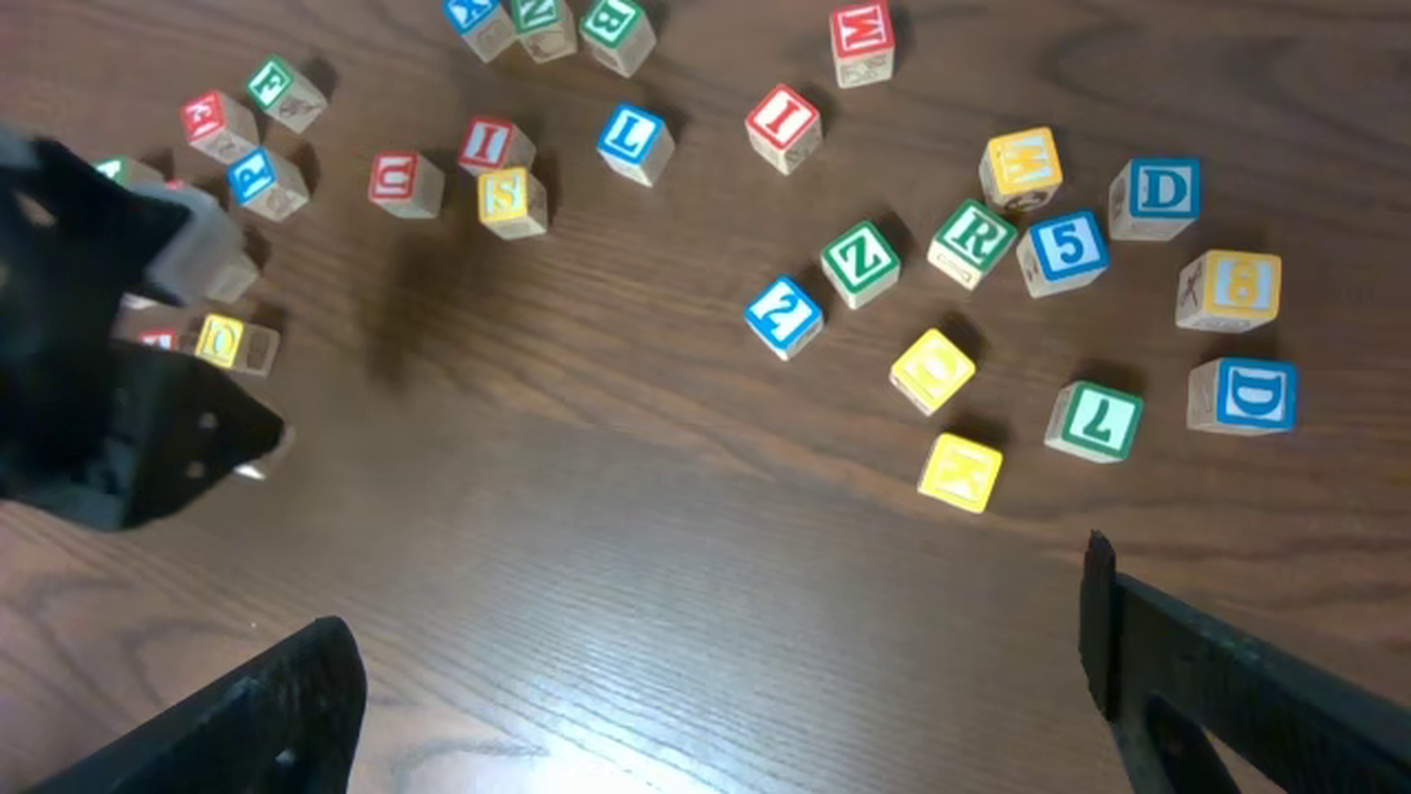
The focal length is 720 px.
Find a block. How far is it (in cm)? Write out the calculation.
Pixel: (1226, 296)
Edge pixels: (1225, 332), (1232, 253)
Size in pixels = √((1232 − 1225)² + (332 − 253)²) = 79 px
Real size ≈ 3.7 cm
Distance = focal length × real size ÷ size in pixels = 720 × 3.7 ÷ 79 = 33.7 cm
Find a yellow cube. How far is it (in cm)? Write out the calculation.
Pixel: (962, 466)
Edge pixels: (929, 461), (993, 485)
Size in pixels = √((993 − 929)² + (485 − 461)²) = 68 px
Real size ≈ 3.1 cm
Distance = focal length × real size ÷ size in pixels = 720 × 3.1 ÷ 68 = 32.8 cm
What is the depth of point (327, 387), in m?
0.46
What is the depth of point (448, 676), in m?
0.41
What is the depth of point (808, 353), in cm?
39.3
